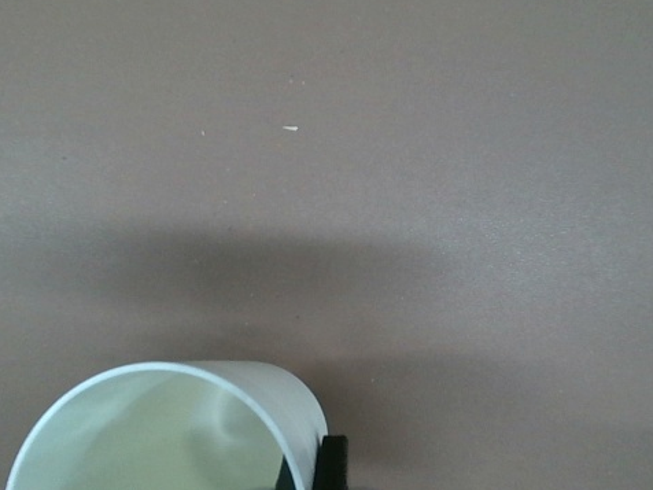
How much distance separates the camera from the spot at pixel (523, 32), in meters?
0.224 m
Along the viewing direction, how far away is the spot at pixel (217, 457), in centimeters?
19.6 cm
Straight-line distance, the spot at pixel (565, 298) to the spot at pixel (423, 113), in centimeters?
9.9 cm
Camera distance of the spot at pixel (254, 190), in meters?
0.234 m
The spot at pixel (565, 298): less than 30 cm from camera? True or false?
true
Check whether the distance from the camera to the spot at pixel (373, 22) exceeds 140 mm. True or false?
true
